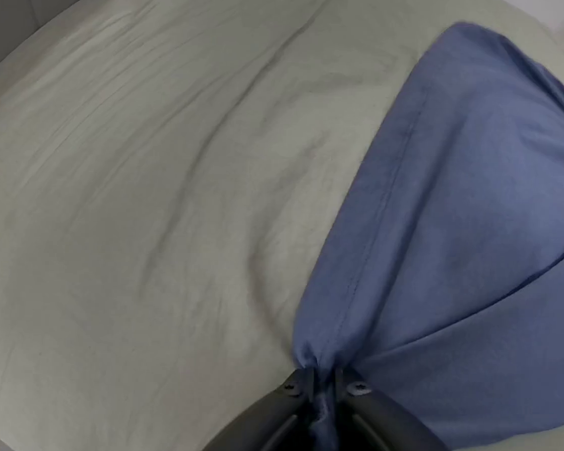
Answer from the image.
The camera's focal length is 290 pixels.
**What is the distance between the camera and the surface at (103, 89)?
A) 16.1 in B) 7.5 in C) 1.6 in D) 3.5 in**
B

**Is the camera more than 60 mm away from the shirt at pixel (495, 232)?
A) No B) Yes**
B

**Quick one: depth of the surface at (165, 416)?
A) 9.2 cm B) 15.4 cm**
A

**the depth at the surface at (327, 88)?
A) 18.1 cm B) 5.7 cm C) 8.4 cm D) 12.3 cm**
A

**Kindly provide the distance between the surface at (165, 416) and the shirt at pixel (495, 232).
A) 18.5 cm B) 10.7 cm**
A

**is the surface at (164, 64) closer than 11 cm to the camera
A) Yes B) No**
B

